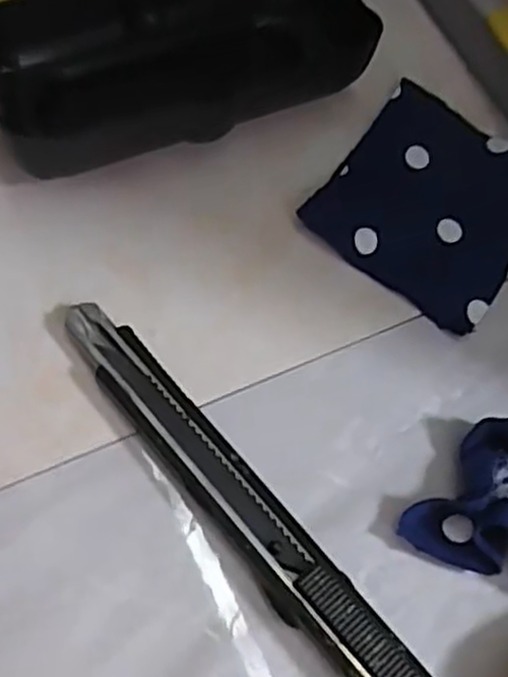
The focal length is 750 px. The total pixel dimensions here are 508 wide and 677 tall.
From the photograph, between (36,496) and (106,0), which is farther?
(106,0)

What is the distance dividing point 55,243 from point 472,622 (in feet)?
0.48

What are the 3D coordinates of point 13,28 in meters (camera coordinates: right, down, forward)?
(-0.067, -0.086, 0.216)

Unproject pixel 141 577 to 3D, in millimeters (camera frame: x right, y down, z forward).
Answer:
(-26, 56, 173)

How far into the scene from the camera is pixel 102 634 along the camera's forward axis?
0.17 metres

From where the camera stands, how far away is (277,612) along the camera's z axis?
0.17 m

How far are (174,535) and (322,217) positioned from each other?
10.1cm

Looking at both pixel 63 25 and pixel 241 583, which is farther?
pixel 63 25

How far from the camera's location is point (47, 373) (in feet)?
0.64

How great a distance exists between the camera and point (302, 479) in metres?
0.19

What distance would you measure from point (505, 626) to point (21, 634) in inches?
4.50

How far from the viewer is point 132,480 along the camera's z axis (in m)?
0.18

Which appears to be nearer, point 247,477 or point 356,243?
point 247,477

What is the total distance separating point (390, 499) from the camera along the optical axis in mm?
191

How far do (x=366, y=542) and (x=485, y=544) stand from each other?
28 millimetres

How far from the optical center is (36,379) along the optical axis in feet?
0.64

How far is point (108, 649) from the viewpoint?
16.4cm

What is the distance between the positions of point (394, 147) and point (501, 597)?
0.14 metres

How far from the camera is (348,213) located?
0.22 metres

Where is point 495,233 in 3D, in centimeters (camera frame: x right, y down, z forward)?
(7.1, -3.1, 22.9)

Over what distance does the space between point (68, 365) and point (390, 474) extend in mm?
88
